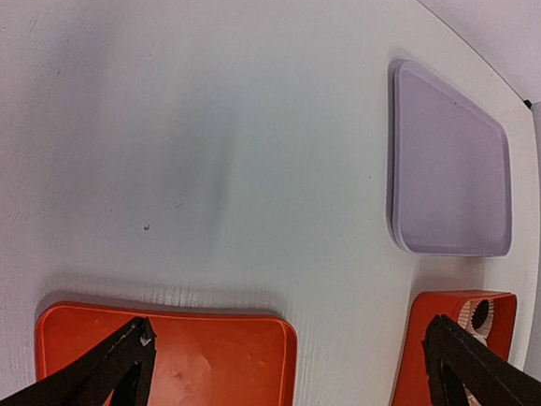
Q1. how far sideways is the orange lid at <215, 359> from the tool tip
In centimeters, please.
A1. 5.4cm left, more or less.

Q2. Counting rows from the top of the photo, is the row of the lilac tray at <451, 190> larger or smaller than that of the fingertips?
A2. The row number is smaller for the lilac tray at <451, 190>.

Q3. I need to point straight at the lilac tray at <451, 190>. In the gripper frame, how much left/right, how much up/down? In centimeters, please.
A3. The gripper should go 20.2cm right and 8.3cm down.

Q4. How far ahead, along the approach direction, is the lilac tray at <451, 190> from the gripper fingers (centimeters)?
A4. Approx. 26.0cm.

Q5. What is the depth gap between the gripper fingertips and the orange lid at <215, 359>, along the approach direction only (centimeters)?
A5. The orange lid at <215, 359>: 6.2cm.

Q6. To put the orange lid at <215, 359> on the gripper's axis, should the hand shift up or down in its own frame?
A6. Shift down.

